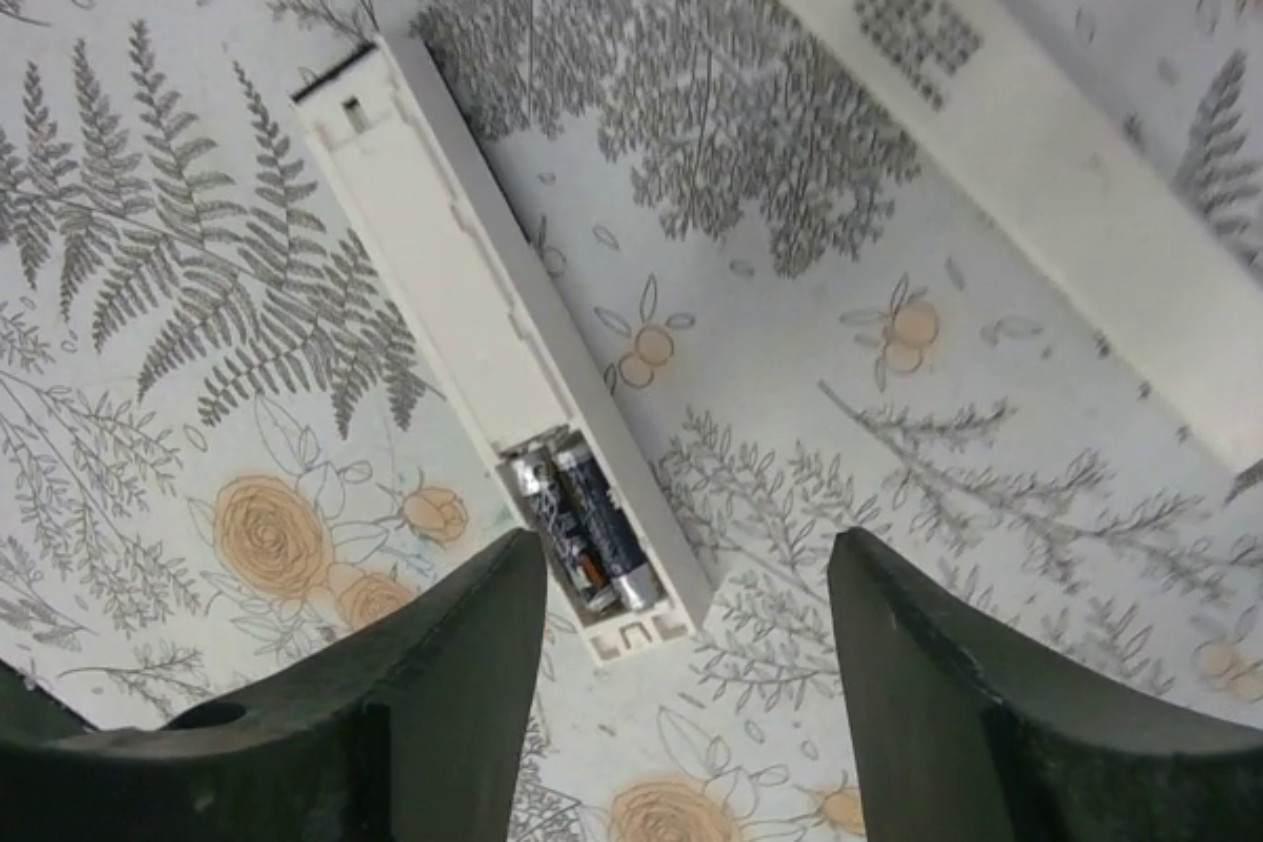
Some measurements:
Whats the length of the remote control
Roughly is fine. 15 cm
Give me the width of the remote control, please. Roughly is fine. 3 cm
Quick one: depth of the batteries? Roughly is fine. 21 cm
